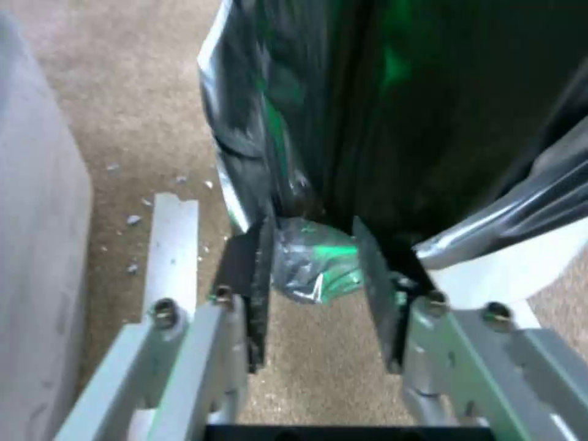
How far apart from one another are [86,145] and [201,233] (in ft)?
0.65

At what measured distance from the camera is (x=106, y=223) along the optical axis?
0.35 meters

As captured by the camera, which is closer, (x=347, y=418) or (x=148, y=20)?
(x=347, y=418)

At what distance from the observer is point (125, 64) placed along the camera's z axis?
0.51 meters

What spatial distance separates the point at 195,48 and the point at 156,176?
247mm

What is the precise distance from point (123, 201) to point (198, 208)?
0.09m

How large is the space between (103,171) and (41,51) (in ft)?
0.85

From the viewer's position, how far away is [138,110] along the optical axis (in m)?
0.45

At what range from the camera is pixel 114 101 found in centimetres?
45.4

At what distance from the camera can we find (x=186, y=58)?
529 millimetres

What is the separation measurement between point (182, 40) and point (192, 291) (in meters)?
0.41

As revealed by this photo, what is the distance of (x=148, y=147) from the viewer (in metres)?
0.41

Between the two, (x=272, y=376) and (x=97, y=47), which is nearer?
(x=272, y=376)

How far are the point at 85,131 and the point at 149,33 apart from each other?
227 mm

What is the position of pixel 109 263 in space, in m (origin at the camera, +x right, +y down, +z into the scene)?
(-0.201, 0.035, 0.328)

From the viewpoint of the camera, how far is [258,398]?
282 millimetres

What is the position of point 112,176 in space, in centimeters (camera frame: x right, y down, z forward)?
(-23.3, -4.3, 38.5)

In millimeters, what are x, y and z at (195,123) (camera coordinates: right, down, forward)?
(-146, -109, 447)

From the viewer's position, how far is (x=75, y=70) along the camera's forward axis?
48.1 cm

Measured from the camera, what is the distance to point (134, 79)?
0.48 meters

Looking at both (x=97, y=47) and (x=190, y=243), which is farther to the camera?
(x=97, y=47)
